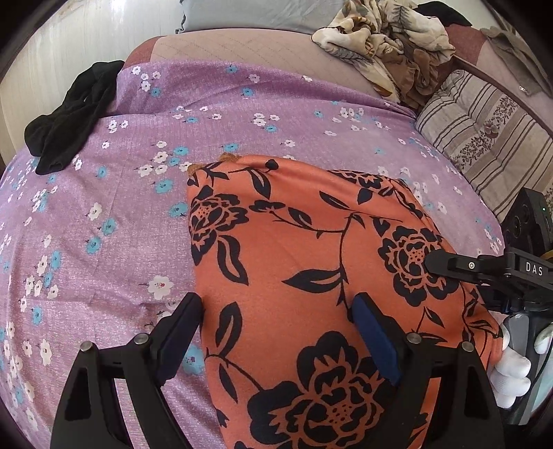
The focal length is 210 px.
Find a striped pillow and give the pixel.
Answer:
[484,137]

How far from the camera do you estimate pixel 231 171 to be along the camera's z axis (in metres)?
0.175

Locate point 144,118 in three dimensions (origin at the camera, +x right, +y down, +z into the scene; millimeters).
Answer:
(-249, -227, 298)

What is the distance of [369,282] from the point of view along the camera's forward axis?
11.4cm

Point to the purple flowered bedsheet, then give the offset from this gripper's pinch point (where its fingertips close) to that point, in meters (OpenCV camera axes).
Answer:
[103, 225], offset (-0.193, -0.049, 0.049)

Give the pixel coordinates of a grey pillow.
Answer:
(249, 13)

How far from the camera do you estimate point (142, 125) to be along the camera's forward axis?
0.296 m

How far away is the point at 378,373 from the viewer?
0.282ft

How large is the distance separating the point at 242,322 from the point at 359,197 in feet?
0.478

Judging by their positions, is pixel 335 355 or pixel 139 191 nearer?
pixel 335 355

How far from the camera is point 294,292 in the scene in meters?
0.102

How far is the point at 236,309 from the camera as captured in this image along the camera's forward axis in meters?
0.099

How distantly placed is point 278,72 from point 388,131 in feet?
0.961

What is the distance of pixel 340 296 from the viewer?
0.106m

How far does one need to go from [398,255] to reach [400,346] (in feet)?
0.270

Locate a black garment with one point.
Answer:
(69, 114)

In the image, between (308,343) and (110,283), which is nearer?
(308,343)

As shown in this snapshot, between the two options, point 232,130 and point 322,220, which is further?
point 232,130

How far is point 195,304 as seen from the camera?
0.101 metres

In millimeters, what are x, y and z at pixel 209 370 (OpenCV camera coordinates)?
(-34, 68, 90)

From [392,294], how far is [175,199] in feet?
0.734
